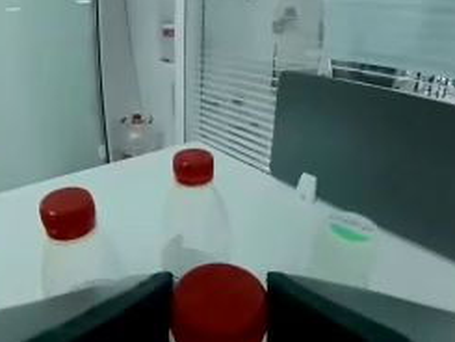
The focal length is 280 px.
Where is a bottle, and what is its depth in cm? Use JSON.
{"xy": [195, 209], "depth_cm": 21.3}
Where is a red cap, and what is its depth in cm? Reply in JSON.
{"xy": [220, 302], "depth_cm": 9.8}
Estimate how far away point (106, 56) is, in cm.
160.5
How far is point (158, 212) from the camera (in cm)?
50.6
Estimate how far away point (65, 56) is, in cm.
138.4
